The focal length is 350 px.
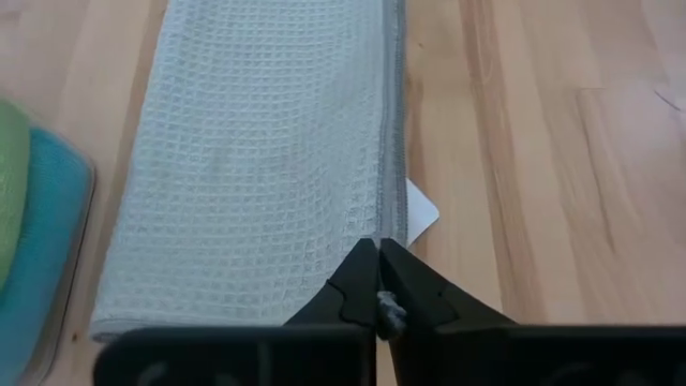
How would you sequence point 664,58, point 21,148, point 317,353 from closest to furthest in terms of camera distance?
point 317,353 → point 21,148 → point 664,58

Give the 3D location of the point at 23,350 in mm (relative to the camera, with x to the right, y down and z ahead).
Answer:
(-154, 73, 165)

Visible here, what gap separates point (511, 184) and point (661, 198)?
3.68 inches

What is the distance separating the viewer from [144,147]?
0.694 ft

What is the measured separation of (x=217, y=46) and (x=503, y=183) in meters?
0.213

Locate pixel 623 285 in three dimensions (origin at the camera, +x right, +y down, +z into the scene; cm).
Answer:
(15.9, 5.1, 19.7)

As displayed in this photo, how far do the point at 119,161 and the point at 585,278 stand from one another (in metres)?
0.291

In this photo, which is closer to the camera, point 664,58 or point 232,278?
point 232,278

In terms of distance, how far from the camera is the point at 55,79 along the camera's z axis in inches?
9.31

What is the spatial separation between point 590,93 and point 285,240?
228 mm

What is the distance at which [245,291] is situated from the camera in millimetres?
188

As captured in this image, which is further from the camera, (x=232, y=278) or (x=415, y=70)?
(x=415, y=70)

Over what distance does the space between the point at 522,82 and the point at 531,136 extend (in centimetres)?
4.2

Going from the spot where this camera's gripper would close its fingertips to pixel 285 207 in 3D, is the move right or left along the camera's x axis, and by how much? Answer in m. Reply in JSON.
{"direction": "left", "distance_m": 0.046}

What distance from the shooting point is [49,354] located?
0.597 feet

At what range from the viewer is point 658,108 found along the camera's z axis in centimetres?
23.3

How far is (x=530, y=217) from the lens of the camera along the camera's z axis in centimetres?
20.9

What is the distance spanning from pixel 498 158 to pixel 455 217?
0.165 feet

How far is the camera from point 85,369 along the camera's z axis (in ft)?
0.592

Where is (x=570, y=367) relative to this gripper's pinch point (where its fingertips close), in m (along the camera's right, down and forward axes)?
(0.014, -0.001, -0.073)

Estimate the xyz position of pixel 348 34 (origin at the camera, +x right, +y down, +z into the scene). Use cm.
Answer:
(0.2, -11.2, 24.0)

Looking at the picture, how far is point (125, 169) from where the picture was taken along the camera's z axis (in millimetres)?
216

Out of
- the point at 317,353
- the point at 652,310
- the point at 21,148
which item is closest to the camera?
the point at 317,353

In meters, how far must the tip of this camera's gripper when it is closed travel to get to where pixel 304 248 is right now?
0.090

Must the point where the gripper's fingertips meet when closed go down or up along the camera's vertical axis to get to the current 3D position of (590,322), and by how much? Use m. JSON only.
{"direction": "down", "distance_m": 0.051}

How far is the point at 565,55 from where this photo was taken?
0.247 meters
